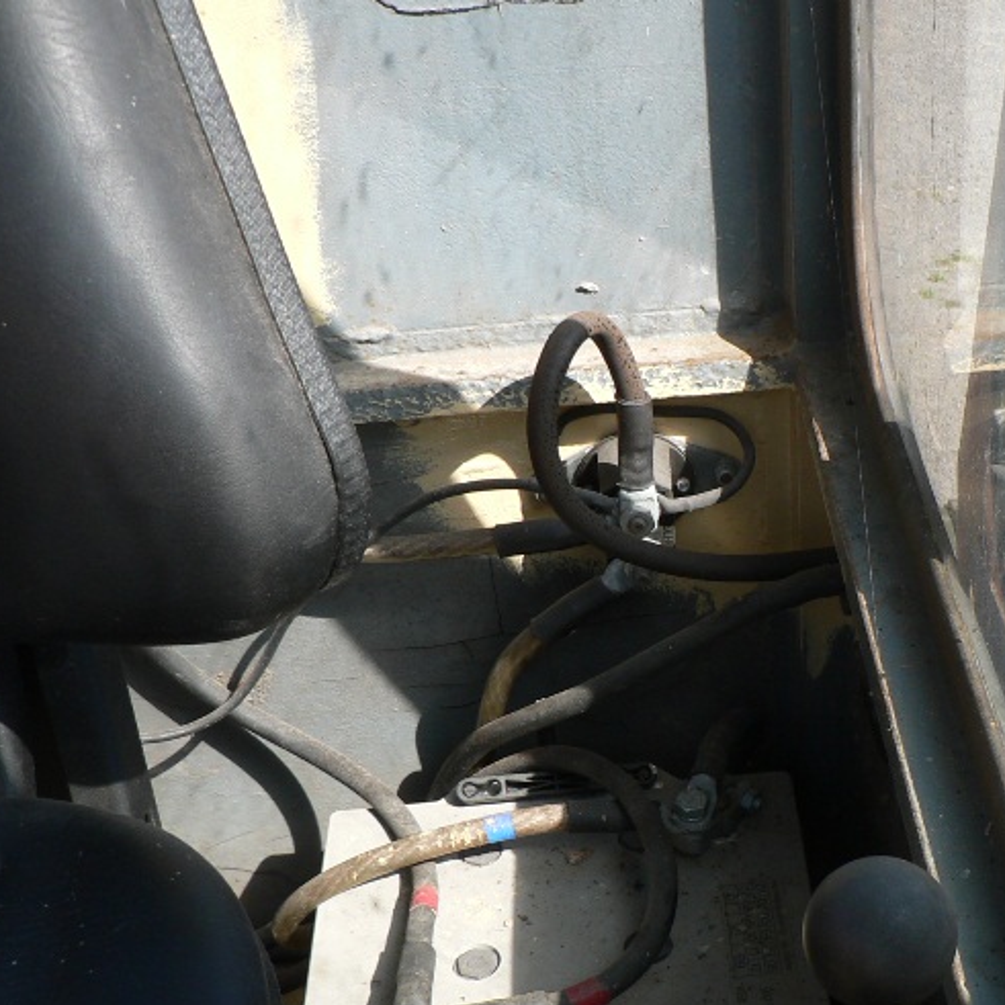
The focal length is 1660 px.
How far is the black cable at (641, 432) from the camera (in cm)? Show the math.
Endpoints: (555, 326), (793, 574)
Physical size ≈ 18.0 cm
Apparent size = √((793 − 555)² + (574 − 326)²) = 344 px
Distance from the camera = focal length × physical size ÷ apparent size = 1660 × 18.0 ÷ 344 = 86.9 cm
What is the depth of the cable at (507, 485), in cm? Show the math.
Endpoints: (372, 529), (613, 503)
Physical size ≈ 12.9 cm
Apparent size = √((613 − 372)² + (529 − 503)²) = 242 px
Distance from the camera = focal length × physical size ÷ apparent size = 1660 × 12.9 ÷ 242 = 88.5 cm
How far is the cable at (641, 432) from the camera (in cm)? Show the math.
Endpoints: (556, 326), (794, 573)
Physical size ≈ 18.0 cm
Apparent size = √((794 − 556)² + (573 − 326)²) = 343 px
Distance from the camera = focal length × physical size ÷ apparent size = 1660 × 18.0 ÷ 343 = 87.1 cm
